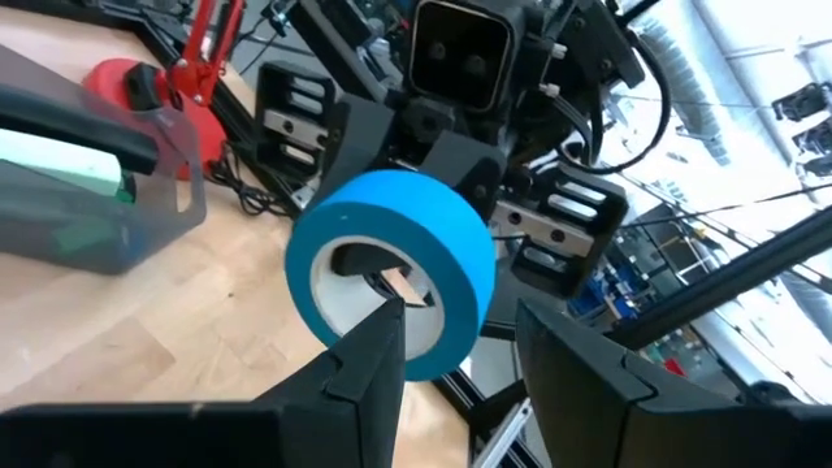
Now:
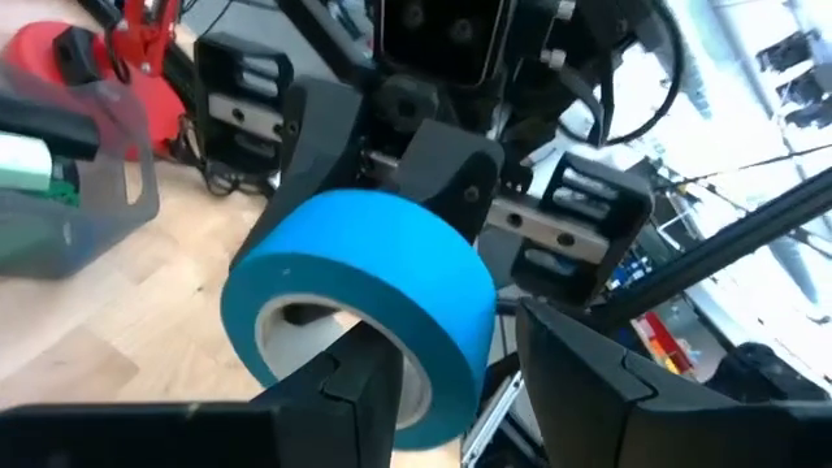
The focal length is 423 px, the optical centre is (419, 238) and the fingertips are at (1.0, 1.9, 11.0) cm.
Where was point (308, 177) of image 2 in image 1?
[351, 169]
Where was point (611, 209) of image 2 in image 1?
[597, 213]
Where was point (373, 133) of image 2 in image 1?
[400, 143]
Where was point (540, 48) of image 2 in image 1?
[538, 81]
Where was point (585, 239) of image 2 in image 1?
[574, 236]
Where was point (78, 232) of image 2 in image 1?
[134, 235]
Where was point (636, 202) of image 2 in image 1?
[616, 204]
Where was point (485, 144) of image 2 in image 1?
[492, 152]
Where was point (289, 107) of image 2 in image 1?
[333, 118]
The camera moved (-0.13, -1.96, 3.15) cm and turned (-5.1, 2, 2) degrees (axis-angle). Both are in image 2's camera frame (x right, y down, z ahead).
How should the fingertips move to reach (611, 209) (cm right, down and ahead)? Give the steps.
Match in image 1: (597, 213)
Lens distortion: small
Without the rotation = (597, 213) rotated by (5.1, -2, -2) degrees = (580, 170)
Shift in y = 170 − 209 = -39 px
Pixels from centre = 170 − 238 = -68 px
Depth = (focal length × move down − pixels from centre × move ahead) / shift = (423 × (-1.96) − (-68) × 3.15) / (-39) = (-829.08 − (-214.2)) / (-39) = -614.88 / (-39) = 15.8 cm
Right of the camera = (x − centre x) × depth / focal length = (611 − 419) × 15.8 / 423 = 7.2 cm
Down from the camera = (y − centre y) × depth / focal length = (209 − 238) × 15.8 / 423 = -1.1 cm
Offset = (right, down, depth) − fingertips = (7.2, -1.1, 15.8) − (1.0, 1.9, 11.0) = (6.2, -3.0, 4.8) cm
Between the fingers? no
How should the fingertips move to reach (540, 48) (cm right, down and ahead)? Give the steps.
Match in image 1: (538, 81)
Lens distortion: small
Without the rotation = (538, 81) rotated by (5.1, -2, -2) degrees = (520, 34)
Shift in x = 520 − 540 = -20 px
Pixels from centre = 520 − 419 = 101 px
Depth = (focal length × move right − pixels from centre × move ahead) / shift = (423 × (-0.13) − 101 × 3.15) / (-20) = (-54.99 − 318.15) / (-20) = -373.14 / (-20) = 18.7 cm
Right of the camera = (x − centre x) × depth / focal length = (540 − 419) × 18.7 / 423 = 5.3 cm
Down from the camera = (y − centre y) × depth / focal length = (48 − 238) × 18.7 / 423 = -8.4 cm
Offset = (right, down, depth) − fingertips = (5.3, -8.4, 18.7) − (1.0, 1.9, 11.0) = (4.3, -10.3, 7.7) cm
Between the fingers? no
